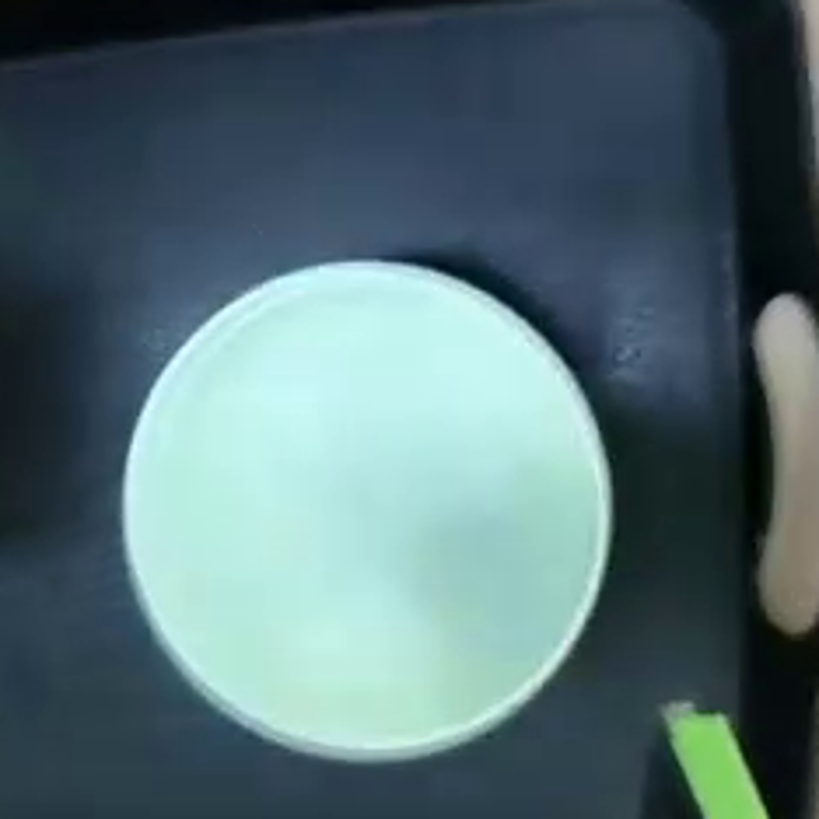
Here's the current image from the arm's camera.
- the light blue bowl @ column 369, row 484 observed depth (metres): 0.30
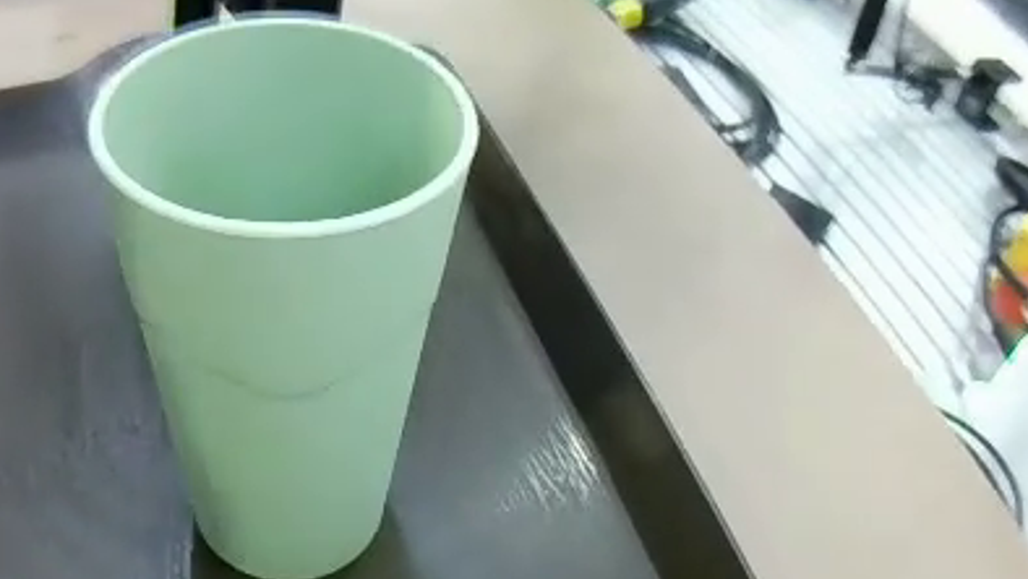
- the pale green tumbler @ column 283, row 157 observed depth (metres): 0.26
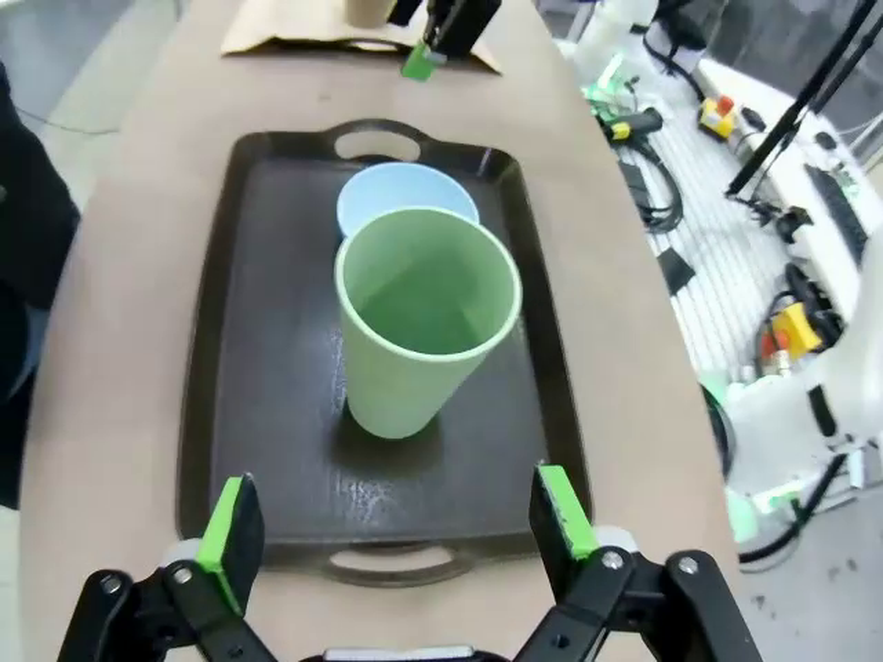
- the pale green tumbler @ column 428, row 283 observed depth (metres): 0.30
